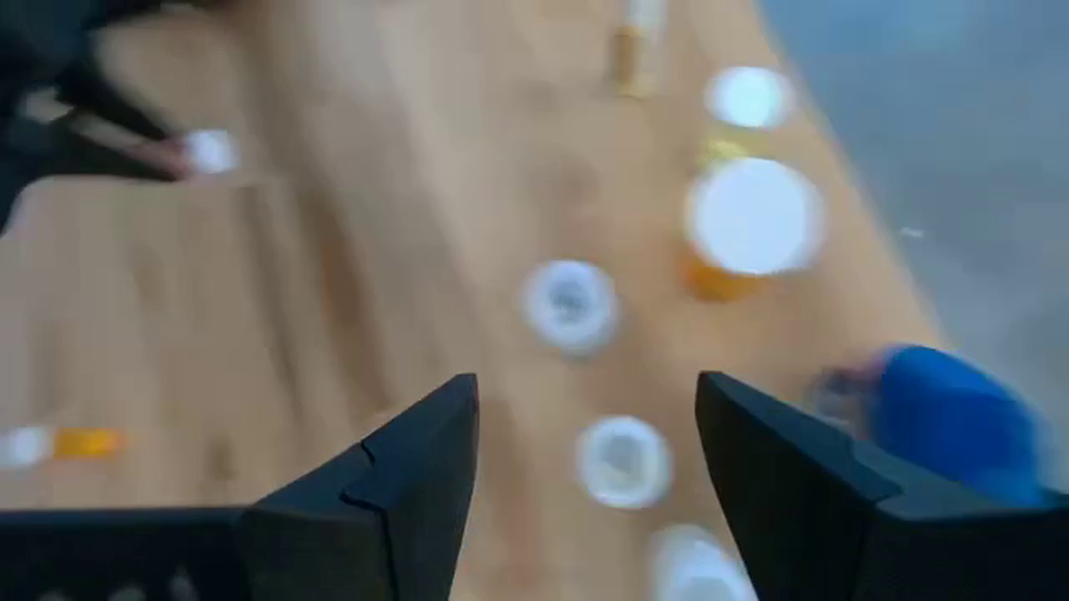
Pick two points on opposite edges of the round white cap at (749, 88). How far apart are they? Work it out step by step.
True size ≈ 2.4 cm
Opposite edges: (749, 67), (749, 126)
Size in the image = 126 − 67 = 59 px
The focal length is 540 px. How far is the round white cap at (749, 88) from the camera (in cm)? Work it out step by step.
Depth = focal length × true size ÷ size in the image = 540 × 2.4 ÷ 59 = 22.0 cm
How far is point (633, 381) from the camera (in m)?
0.256
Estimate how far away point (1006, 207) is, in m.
1.208
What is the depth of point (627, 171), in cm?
27.6
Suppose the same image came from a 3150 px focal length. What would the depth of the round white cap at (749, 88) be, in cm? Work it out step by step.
Depth = focal length × true size ÷ size in the image = 3150 × 2.4 ÷ 59 = 128.1 cm
